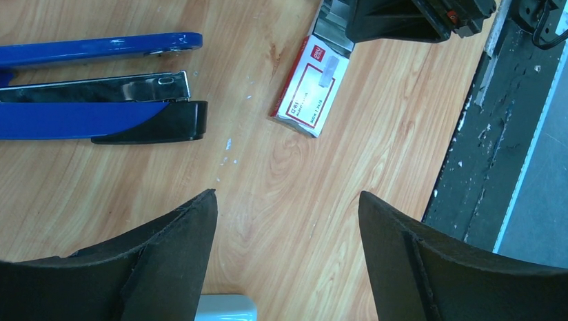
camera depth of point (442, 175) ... 30.3 cm.
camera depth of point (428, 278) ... 7.5 cm.
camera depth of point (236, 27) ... 21.3 cm.
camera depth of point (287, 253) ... 24.8 cm.
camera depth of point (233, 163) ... 22.3 cm.
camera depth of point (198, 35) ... 17.5 cm.
